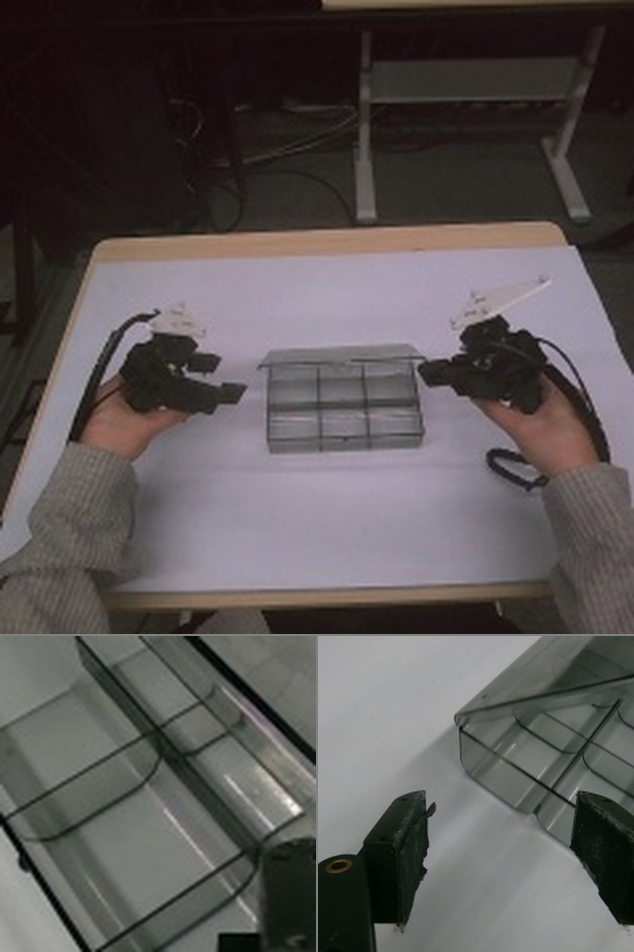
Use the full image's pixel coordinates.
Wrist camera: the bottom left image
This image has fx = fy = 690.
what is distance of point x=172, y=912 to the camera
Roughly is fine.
219 mm
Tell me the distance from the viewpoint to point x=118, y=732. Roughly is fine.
278 mm
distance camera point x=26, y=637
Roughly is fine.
264 mm
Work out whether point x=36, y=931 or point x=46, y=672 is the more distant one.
point x=46, y=672
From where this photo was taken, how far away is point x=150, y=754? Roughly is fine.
252 mm
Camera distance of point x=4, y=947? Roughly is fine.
237 mm
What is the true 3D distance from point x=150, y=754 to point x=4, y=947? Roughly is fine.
83 mm
